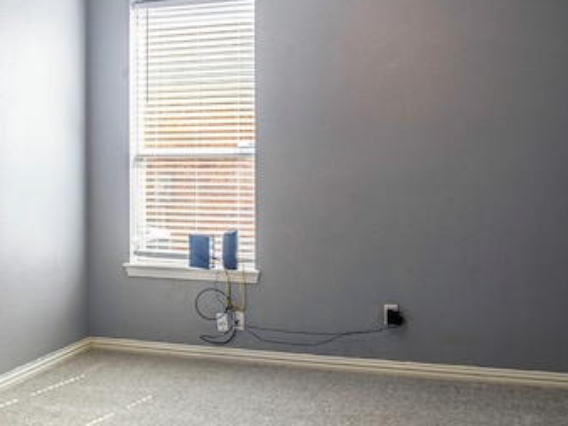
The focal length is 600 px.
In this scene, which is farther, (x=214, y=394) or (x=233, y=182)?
(x=233, y=182)

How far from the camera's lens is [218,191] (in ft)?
12.2

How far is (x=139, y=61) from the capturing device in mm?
3845

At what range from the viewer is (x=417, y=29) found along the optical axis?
3309 millimetres

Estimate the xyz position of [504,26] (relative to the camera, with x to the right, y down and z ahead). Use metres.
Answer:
(1.19, -1.01, 3.19)

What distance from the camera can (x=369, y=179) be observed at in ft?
11.3

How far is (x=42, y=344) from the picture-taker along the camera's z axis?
3.56 metres

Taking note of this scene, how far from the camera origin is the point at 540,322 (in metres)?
3.23

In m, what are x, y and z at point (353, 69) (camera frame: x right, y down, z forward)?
(0.40, -0.82, 3.42)

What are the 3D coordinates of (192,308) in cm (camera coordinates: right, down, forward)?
(-56, 59, 377)

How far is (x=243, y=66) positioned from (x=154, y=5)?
733mm

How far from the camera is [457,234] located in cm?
332

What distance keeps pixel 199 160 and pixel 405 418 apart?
1.93 metres

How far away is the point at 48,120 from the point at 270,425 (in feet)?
7.11

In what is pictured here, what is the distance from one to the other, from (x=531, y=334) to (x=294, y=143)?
1.68 meters

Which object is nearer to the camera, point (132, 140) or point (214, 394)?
point (214, 394)

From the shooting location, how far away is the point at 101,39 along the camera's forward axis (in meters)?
3.85

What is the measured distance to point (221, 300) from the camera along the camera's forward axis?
3720mm

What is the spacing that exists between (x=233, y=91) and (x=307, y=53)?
521 mm

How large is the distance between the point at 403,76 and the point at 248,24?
101cm

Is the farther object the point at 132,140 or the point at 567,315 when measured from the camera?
the point at 132,140
